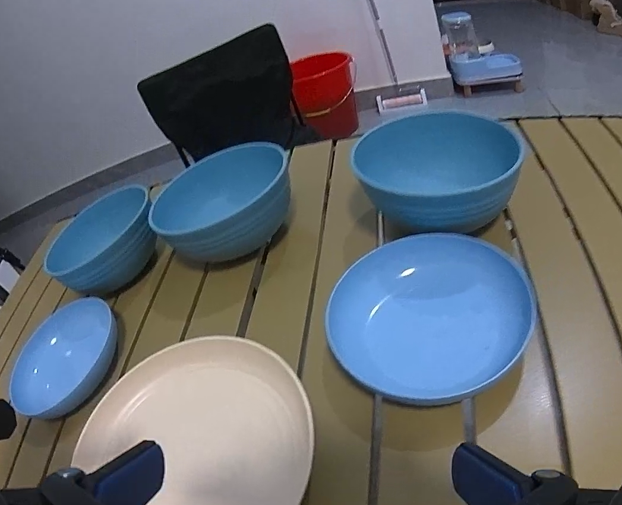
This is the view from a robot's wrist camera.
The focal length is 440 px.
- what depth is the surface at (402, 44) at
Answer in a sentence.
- From the lens, the surface at (402, 44) is about 161 cm away.
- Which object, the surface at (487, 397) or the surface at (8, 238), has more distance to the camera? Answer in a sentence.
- Of the two, the surface at (487, 397) and the surface at (8, 238), the farther is the surface at (8, 238).
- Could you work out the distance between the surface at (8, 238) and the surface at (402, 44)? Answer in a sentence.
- distance from the surface at (8, 238) to the surface at (402, 44) is roughly 250 cm
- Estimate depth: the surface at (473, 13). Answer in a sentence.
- The surface at (473, 13) is at a depth of 284 cm.
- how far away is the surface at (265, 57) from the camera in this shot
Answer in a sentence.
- The z-distance from the camera to the surface at (265, 57) is 100 cm.
